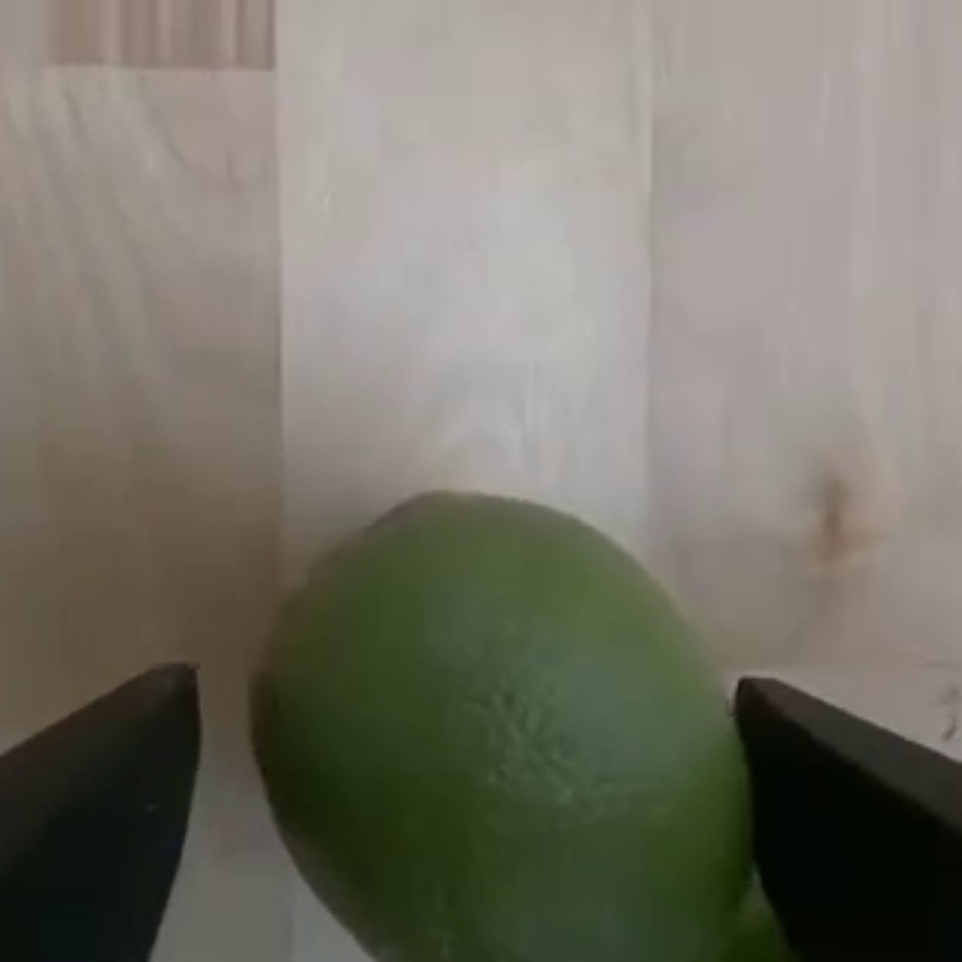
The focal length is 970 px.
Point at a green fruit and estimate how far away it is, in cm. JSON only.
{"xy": [494, 736], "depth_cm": 8.3}
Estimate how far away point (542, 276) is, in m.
0.123
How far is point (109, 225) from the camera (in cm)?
11.9
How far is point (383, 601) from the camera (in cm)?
9.1
